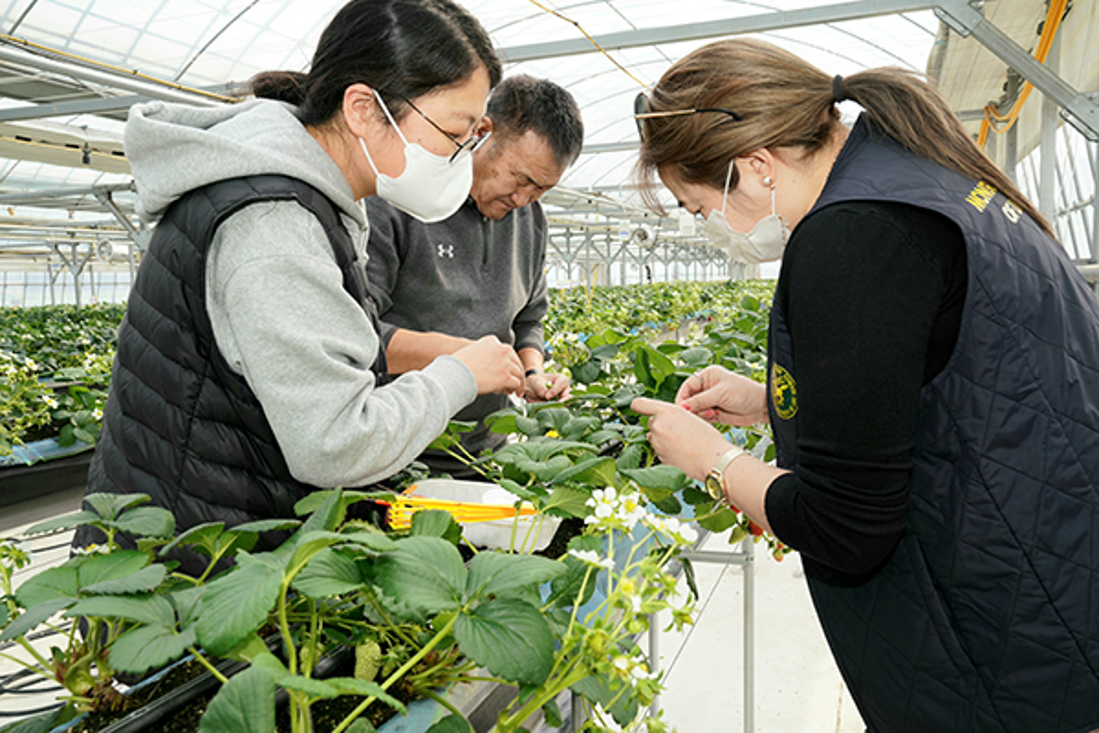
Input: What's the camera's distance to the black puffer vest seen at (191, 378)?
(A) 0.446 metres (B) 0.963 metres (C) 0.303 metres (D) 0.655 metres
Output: B
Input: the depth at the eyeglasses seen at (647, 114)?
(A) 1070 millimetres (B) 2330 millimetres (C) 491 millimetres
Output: A
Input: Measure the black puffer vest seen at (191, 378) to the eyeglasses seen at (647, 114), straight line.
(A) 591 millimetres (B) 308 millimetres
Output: A
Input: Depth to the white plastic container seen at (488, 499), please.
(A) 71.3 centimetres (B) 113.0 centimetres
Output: B
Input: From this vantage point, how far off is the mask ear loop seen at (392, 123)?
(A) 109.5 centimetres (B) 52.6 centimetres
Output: A
